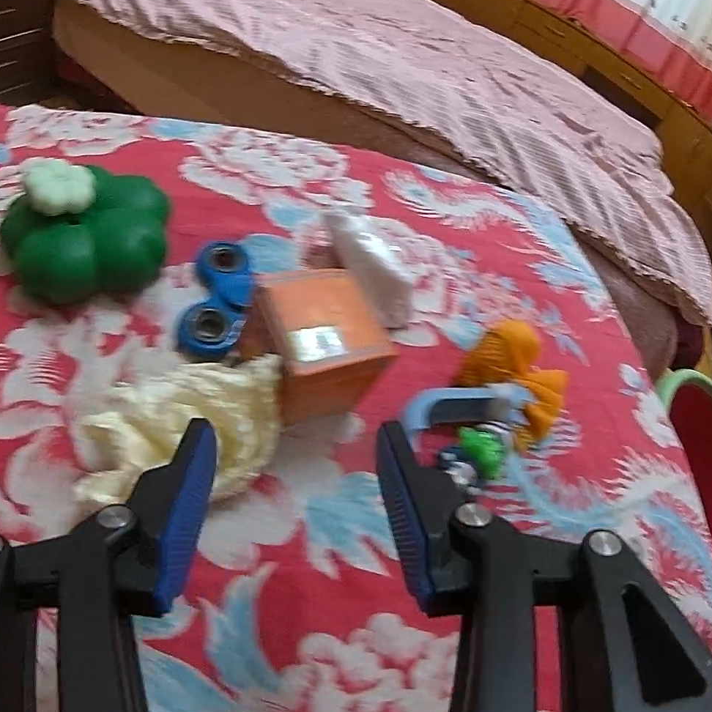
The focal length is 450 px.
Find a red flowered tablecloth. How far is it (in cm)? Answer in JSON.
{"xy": [322, 659], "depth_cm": 12.8}
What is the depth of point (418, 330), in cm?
24.4
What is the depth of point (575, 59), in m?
2.075
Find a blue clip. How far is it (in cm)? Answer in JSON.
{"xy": [461, 406], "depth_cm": 19.7}
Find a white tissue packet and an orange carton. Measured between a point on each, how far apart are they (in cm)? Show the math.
White tissue packet: pixel (370, 264), depth: about 22.9 cm
Orange carton: pixel (326, 344), depth: about 15.6 cm
Gap across the image: about 4.5 cm
Depth gap = 22.9 - 15.6 = 7.3 cm
Distance = sqrt(gap across the image^2 + depth gap^2) = sqrt(4.5^2 + 7.3^2) = 8.6 cm
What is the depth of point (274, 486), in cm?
16.9
